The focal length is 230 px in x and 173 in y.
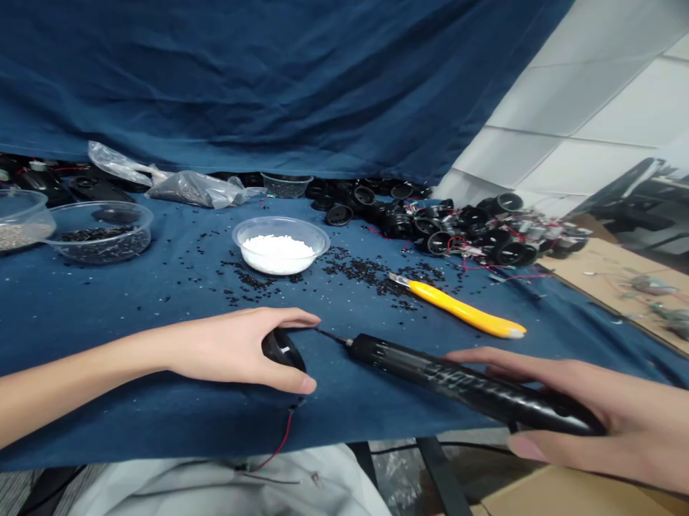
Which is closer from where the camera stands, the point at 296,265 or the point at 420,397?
the point at 420,397

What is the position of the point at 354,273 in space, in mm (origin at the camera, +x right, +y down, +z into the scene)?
(12, 34, 379)

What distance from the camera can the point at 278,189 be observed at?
1.924ft

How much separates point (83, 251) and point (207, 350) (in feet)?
0.91

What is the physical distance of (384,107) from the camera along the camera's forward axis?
538 millimetres

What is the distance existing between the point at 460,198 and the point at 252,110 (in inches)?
24.07

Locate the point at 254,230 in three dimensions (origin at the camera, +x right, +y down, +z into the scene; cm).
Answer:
(-15.6, -6.4, 37.6)

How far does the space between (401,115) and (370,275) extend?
49.9cm

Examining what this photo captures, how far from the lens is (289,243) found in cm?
35.7

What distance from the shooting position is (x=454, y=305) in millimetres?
358

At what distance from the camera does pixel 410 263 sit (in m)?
0.45

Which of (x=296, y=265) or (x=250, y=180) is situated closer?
(x=296, y=265)

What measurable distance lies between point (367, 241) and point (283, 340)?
0.32 meters

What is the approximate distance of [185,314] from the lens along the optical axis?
224 mm

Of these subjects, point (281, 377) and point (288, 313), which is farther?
point (288, 313)

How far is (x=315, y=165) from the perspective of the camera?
23.58 inches

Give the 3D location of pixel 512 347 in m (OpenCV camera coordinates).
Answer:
(0.197, 0.148, 0.348)

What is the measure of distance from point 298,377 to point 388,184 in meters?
0.73

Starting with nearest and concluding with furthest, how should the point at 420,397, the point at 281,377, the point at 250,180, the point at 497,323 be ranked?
the point at 281,377, the point at 420,397, the point at 497,323, the point at 250,180

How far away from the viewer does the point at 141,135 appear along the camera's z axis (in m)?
0.41

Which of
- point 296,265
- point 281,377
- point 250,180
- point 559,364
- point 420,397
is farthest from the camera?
point 250,180

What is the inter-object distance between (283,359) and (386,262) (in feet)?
1.01

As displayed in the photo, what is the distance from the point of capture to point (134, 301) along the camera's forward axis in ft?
0.71
